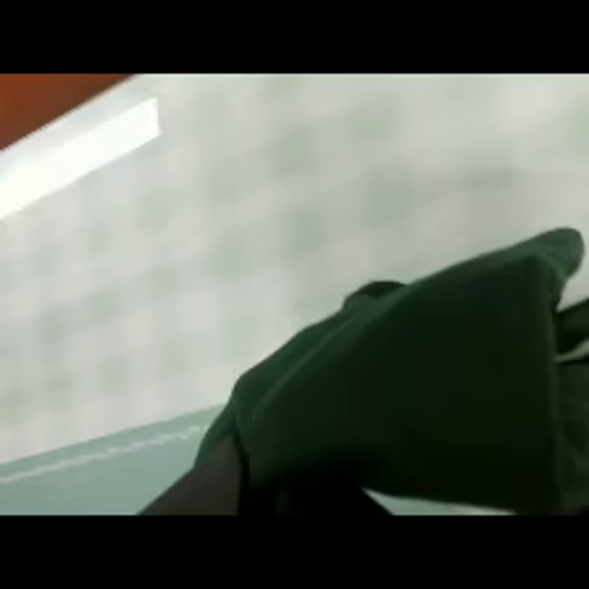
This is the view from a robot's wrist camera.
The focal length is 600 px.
* **closer one (pixel (74, 343), pixel (477, 195)):** pixel (477, 195)
* **pixel (490, 219) distance to camera:** 50 centimetres
* **line length pixel (477, 195) to pixel (490, 219):** 2 centimetres
* **pixel (51, 285) distance to camera:** 71 centimetres
* **viewer distance to pixel (48, 374):** 70 centimetres
* **camera-to-pixel (69, 290) distance:** 70 centimetres
* **estimated 3D distance, pixel (51, 285) to pixel (48, 374):** 11 centimetres
* **pixel (69, 290) ↔ pixel (74, 343) distance:** 6 centimetres
